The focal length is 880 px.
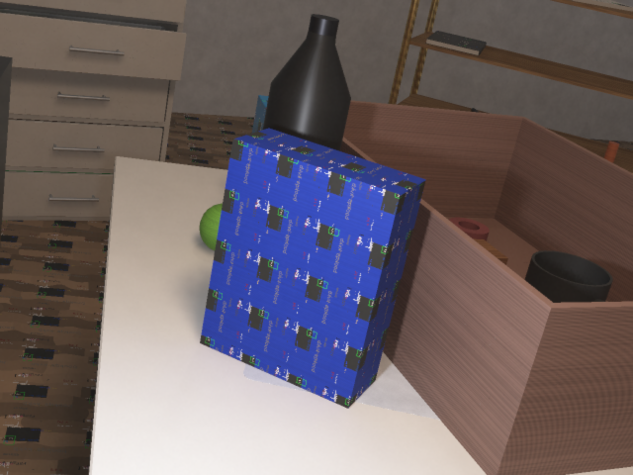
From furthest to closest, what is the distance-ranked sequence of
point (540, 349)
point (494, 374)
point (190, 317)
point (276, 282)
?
point (190, 317)
point (276, 282)
point (494, 374)
point (540, 349)

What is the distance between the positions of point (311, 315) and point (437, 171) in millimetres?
578

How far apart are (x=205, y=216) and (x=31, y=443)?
2.789 feet

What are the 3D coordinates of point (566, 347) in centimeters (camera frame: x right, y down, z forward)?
(20.3, 9.0, 71.8)

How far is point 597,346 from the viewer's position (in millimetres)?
732

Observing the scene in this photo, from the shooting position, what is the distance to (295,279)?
2.645ft

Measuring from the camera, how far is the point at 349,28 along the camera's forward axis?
4.221 metres

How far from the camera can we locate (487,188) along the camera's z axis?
4.522 ft

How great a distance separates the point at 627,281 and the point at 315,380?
523 millimetres

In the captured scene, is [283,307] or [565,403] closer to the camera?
[565,403]

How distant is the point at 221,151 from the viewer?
3.603 meters

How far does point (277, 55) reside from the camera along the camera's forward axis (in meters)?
4.118

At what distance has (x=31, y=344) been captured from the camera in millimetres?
2004

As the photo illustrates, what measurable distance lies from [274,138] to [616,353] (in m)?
0.358

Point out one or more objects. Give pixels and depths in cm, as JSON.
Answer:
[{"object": "box", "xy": [309, 262], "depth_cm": 79.5}]

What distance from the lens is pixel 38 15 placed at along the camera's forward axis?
2.484 metres

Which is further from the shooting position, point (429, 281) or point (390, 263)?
point (429, 281)

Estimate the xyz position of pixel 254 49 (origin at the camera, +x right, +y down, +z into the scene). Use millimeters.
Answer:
(-284, -860, 4057)
